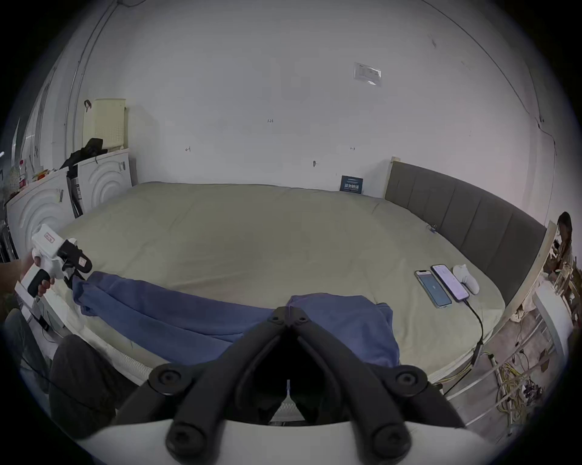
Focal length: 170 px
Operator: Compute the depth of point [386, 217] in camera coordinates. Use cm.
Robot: 76.1 cm
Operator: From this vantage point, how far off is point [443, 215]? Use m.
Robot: 0.594 m
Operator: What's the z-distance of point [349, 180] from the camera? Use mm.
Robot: 1213 mm
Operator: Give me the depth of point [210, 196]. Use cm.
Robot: 85.2 cm
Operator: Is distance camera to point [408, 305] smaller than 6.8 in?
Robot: no
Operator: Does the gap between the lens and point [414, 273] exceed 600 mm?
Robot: no
